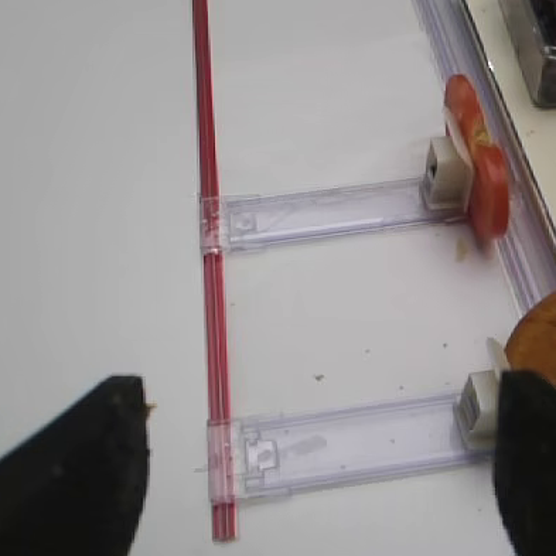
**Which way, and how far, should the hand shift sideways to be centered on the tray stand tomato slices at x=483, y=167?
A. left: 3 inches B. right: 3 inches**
B. right: 3 inches

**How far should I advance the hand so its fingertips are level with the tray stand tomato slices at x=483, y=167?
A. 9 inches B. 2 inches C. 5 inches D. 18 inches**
A. 9 inches

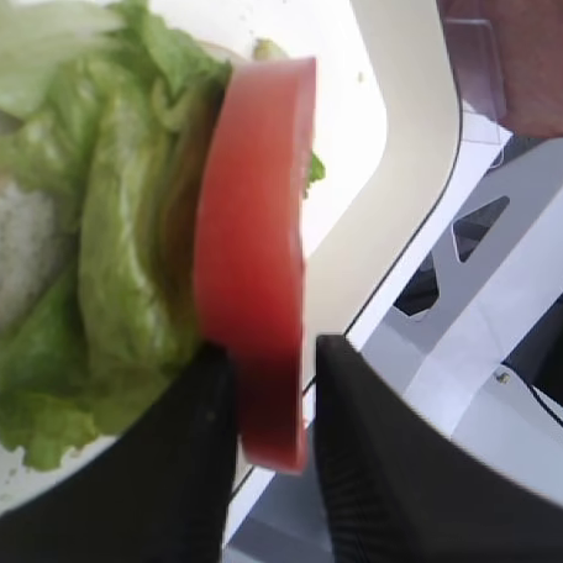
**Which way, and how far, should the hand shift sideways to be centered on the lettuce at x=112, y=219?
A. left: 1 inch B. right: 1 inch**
A. left: 1 inch

